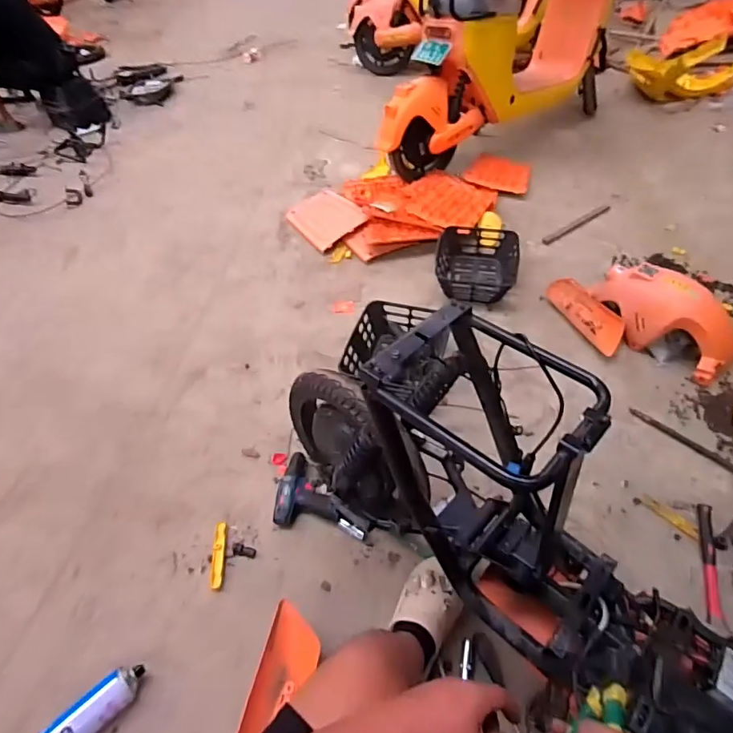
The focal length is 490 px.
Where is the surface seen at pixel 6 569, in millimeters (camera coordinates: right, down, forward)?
(-847, 475, 1163)

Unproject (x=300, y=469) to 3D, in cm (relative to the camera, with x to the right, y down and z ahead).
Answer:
(-17.3, 26.4, 126.9)

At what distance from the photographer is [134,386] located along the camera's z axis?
1.52 m

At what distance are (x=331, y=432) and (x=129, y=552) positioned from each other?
56.7 cm

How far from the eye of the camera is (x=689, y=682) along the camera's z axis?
734 mm

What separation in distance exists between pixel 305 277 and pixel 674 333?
1289 millimetres

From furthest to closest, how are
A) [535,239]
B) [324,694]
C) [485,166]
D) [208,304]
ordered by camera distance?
[485,166] > [535,239] > [208,304] > [324,694]

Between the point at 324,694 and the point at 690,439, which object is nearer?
the point at 324,694

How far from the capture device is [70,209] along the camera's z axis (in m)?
2.34

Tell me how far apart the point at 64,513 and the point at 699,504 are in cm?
158.6

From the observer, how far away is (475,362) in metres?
0.80

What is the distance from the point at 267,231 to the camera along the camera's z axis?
84.00 inches

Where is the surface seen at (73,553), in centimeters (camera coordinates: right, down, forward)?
(-69.5, 44.1, 117.1)

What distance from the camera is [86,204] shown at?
2.37 meters

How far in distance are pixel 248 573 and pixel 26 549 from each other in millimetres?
555

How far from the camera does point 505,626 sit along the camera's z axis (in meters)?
0.77

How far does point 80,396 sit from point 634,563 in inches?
62.69

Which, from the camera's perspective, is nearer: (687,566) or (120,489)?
(687,566)

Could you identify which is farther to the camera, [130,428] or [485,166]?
[485,166]

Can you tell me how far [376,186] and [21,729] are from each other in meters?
2.22

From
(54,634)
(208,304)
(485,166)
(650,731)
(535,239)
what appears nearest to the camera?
(650,731)

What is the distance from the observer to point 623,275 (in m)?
1.56

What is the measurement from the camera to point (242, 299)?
1.83m
